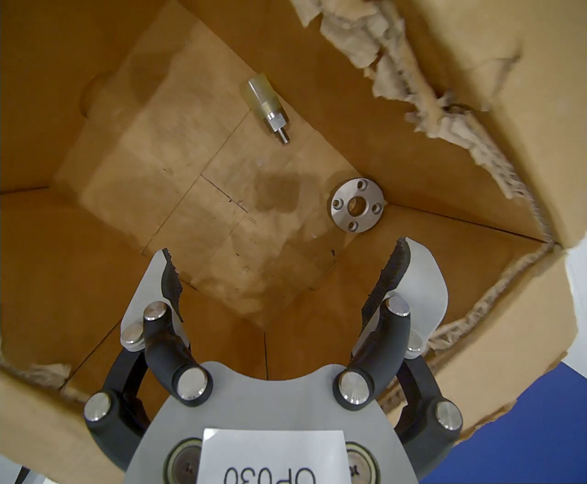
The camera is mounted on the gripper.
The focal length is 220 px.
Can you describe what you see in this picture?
My gripper is held open over a cardboard box with torn edges, which has a round metal disc with holes and a small pale-yellow and silver part inside.

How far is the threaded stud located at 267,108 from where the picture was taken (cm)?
19.3 centimeters.

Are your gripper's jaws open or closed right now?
They are open.

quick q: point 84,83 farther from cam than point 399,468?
Yes.

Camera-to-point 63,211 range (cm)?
21.1 centimeters.

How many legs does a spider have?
Eight legs.

